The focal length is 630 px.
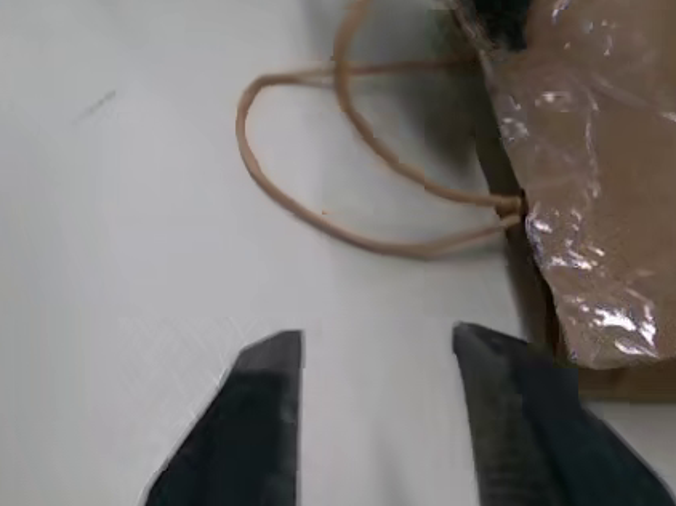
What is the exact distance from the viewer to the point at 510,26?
20.2cm

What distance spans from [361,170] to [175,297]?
0.078 meters

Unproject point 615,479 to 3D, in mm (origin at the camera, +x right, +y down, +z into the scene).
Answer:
(28, 23, 63)

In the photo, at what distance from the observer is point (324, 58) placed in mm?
243

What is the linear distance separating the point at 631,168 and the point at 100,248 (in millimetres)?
154

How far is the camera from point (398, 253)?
201mm

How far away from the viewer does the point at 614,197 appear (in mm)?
184

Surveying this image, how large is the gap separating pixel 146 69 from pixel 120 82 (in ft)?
0.036

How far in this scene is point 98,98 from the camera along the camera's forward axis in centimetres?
20.8

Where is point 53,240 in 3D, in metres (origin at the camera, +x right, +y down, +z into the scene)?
(-0.081, -0.003, 0.176)

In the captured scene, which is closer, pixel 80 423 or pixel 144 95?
pixel 80 423

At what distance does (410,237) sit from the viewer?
8.12 inches

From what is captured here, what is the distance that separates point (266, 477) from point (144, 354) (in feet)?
0.361

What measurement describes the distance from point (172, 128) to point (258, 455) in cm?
16.1

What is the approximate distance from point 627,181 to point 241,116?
12.3 centimetres

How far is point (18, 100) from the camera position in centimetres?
20.0

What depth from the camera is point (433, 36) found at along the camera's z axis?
0.260 m

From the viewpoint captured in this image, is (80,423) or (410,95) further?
(410,95)

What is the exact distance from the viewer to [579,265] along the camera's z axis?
7.01 inches

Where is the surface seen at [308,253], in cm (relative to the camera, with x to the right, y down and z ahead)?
(-0.9, 0.0, 19.4)
